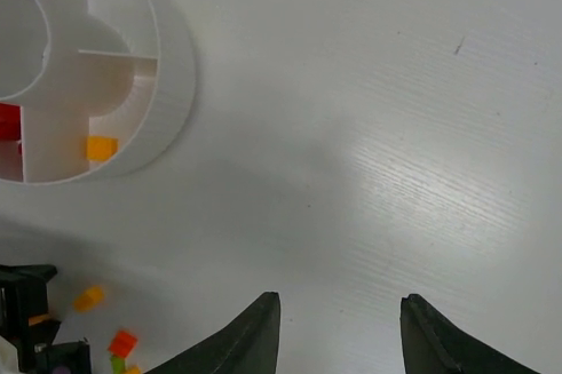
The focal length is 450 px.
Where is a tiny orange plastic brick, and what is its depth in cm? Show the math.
Pixel: (94, 295)
Edges: (75, 309), (102, 290)
Apparent size = sqrt((102 - 75)^2 + (309 - 290)^2) = 33 px
Actual size: about 2.7 cm
Distance from the camera = focal length * actual size / apparent size = 450 * 2.7 / 33 = 36.8 cm
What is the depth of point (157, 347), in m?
0.37
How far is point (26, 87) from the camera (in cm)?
21.7
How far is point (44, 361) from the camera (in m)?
0.22
